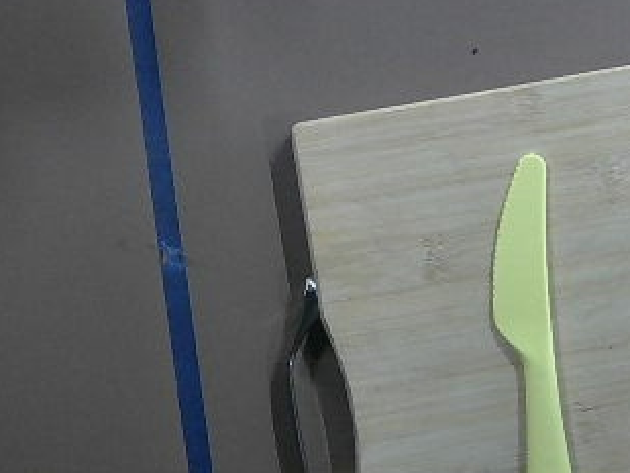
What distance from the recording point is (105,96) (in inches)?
15.33

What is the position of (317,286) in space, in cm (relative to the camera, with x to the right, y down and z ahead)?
(0.1, 2.0, 37.7)

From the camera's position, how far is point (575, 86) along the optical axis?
374 millimetres

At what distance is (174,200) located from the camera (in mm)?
390

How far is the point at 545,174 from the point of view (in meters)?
0.37

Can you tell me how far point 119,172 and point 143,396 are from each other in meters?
0.09

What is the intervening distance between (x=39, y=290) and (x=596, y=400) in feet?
0.74

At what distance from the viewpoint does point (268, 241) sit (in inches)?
15.36

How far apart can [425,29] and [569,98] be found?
0.07 meters

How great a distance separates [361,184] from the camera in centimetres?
37.5

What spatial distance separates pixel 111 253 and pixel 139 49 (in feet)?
0.28

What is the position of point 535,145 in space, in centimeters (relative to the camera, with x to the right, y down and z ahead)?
(8.8, -3.6, 37.4)

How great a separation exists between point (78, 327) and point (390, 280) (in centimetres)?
12.8

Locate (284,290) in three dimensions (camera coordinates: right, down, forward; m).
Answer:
(-0.012, 0.022, 0.391)

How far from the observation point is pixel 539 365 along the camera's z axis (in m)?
0.37

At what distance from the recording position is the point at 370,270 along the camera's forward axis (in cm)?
37.6

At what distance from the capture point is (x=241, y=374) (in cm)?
39.2

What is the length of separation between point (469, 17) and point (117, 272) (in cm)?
17.9
